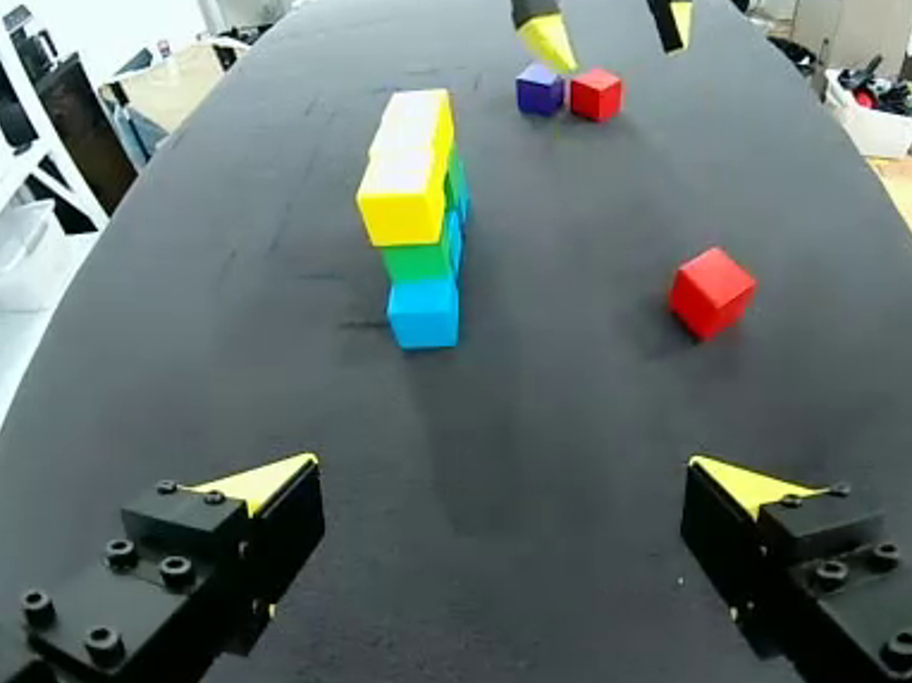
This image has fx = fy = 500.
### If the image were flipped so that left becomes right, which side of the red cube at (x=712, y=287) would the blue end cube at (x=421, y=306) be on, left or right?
right

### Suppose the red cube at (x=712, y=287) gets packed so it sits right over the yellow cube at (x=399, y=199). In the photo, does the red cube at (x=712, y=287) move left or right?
left

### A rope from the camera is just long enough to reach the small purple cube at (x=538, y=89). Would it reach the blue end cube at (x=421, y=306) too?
yes

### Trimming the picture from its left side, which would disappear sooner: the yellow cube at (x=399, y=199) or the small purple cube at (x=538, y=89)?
the yellow cube

